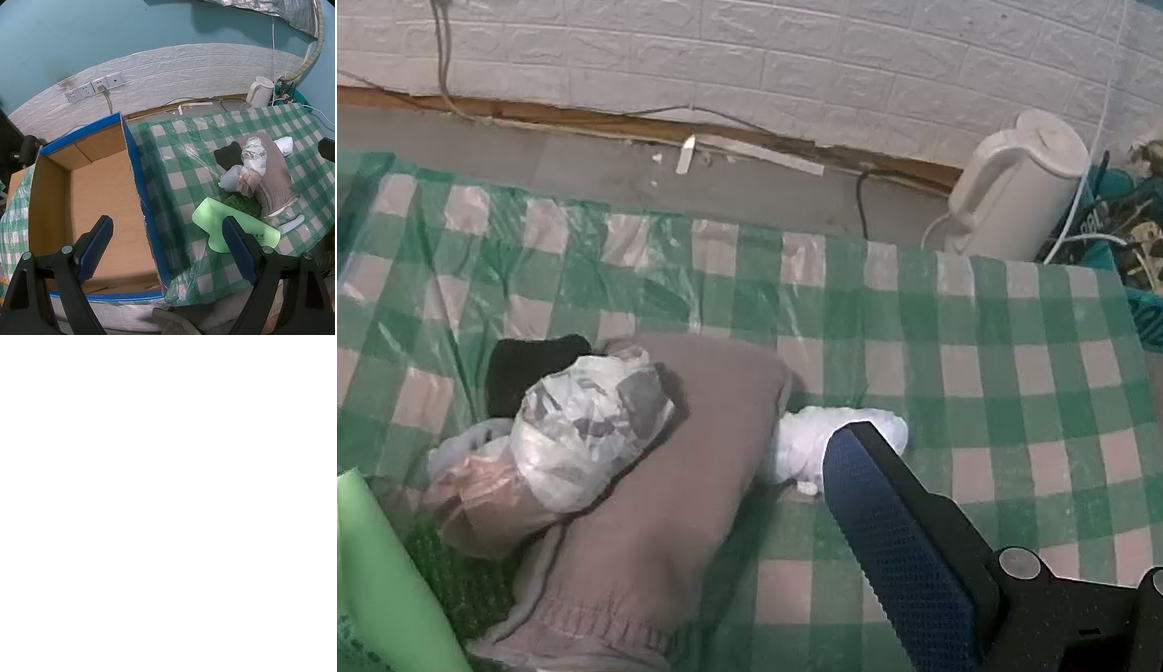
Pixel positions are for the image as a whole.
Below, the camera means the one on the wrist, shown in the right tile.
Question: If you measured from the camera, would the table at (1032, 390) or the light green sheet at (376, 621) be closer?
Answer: The light green sheet is closest.

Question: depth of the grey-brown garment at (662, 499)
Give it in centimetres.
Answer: Roughly 26.5 centimetres.

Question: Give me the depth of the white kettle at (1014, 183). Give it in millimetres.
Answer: The camera is 774 millimetres from the white kettle at (1014, 183).

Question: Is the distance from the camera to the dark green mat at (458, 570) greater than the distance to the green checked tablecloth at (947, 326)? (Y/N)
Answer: N

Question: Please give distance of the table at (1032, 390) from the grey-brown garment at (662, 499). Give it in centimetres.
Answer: That's roughly 27.4 centimetres.

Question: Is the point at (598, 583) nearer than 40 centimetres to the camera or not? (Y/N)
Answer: Y

